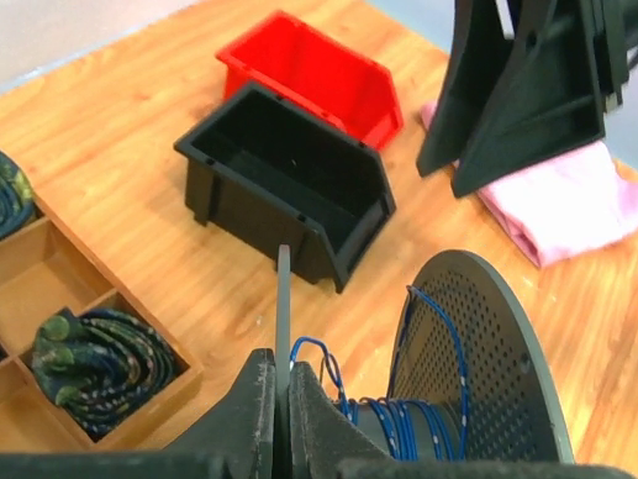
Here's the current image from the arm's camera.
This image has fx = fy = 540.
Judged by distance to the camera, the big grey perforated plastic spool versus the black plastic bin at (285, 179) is closer.
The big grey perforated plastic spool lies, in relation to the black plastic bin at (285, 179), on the right side of it in the image.
